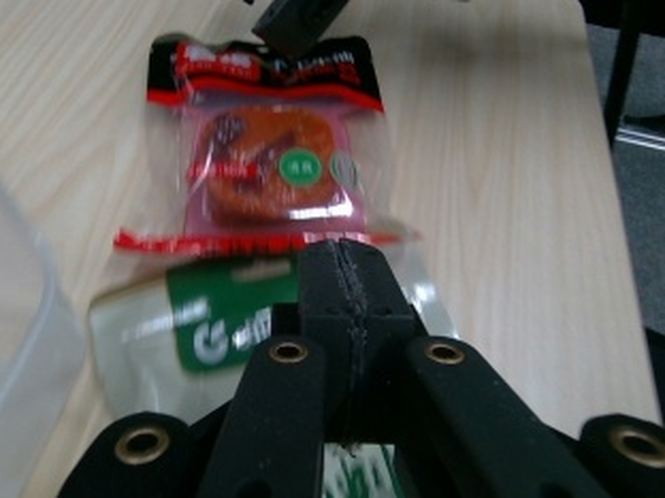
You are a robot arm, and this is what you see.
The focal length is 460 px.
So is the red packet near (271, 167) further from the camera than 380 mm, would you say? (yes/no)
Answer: no
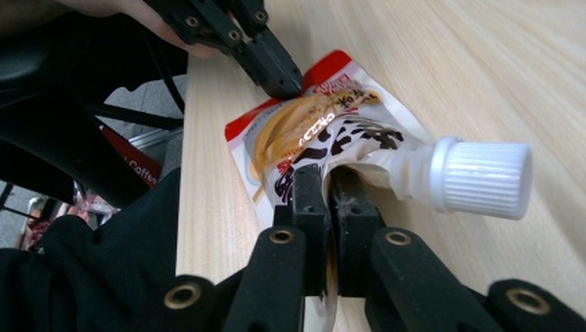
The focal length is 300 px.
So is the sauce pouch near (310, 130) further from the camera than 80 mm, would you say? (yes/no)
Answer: yes
